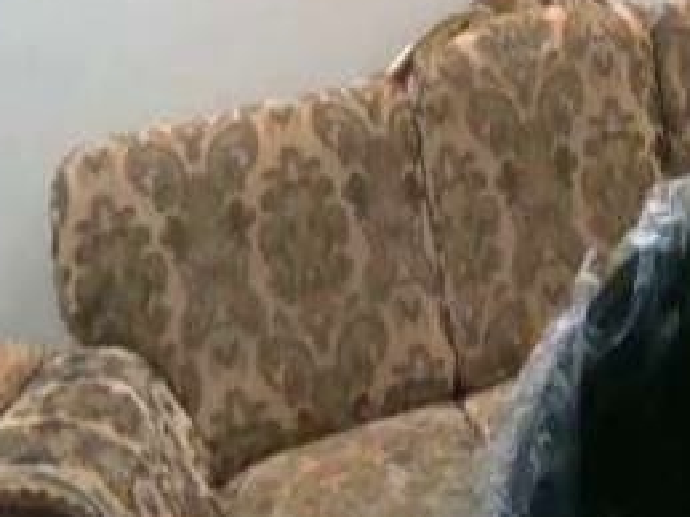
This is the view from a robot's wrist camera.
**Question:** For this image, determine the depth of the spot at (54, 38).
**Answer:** Close to 198.3 centimeters.

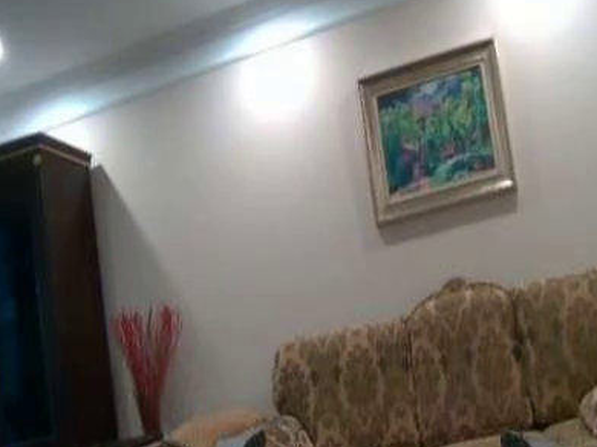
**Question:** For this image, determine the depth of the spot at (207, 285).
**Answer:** Close to 311.5 centimeters.

